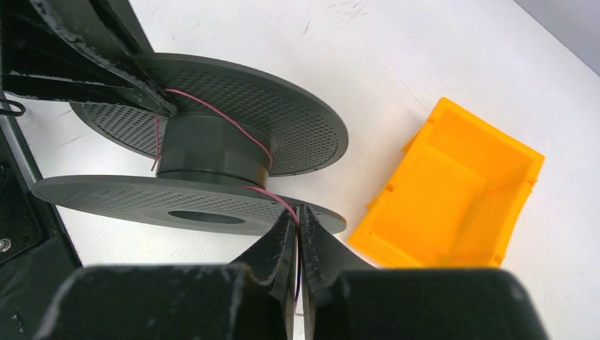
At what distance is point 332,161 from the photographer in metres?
0.260

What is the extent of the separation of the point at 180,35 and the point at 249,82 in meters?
0.337

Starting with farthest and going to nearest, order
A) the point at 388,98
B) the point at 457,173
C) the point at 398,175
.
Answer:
1. the point at 388,98
2. the point at 457,173
3. the point at 398,175

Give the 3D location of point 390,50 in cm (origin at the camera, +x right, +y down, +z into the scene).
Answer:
(12.9, -17.5, 43.7)

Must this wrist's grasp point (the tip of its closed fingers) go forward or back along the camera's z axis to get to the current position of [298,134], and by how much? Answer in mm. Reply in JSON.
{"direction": "forward", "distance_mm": 65}

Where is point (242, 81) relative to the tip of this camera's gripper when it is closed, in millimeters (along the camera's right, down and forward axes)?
(-29, -65, 7)

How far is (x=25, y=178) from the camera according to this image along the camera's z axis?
1.156 feet

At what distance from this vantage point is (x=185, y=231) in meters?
0.340

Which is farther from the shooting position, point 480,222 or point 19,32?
point 480,222

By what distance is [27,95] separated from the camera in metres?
0.145

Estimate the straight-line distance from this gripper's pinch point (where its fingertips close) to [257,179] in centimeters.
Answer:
7.0

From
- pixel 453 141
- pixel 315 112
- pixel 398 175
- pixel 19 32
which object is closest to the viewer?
pixel 19 32

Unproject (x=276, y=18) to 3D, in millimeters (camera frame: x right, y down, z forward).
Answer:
(-35, -226, 444)

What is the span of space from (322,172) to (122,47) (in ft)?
0.871

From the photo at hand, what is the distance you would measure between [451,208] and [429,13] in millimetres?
305

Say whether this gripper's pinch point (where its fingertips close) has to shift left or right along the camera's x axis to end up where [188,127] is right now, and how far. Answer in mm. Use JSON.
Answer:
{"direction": "left", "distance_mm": 70}

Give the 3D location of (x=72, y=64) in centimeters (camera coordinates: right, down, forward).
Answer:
(-10.3, -4.9, 13.7)

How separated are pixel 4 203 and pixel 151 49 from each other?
1.058 ft

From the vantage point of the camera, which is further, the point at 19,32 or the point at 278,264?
the point at 19,32

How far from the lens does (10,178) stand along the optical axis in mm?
341

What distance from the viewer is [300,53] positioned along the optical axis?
0.426 metres

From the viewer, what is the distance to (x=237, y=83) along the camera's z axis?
6.25 inches

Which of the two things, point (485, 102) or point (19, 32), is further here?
point (485, 102)

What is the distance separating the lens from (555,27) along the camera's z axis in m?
0.463

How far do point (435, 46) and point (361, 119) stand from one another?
0.563 ft

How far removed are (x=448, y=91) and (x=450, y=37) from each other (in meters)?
0.096

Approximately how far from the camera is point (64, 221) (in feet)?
1.103
